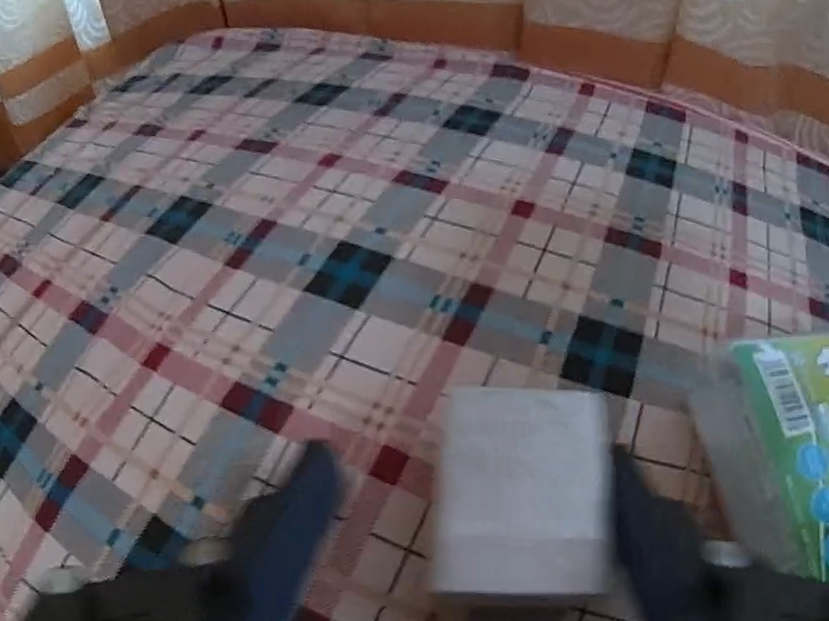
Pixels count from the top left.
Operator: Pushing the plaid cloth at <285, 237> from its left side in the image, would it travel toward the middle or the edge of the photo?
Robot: The middle.
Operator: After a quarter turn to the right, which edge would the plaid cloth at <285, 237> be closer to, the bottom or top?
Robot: Top.
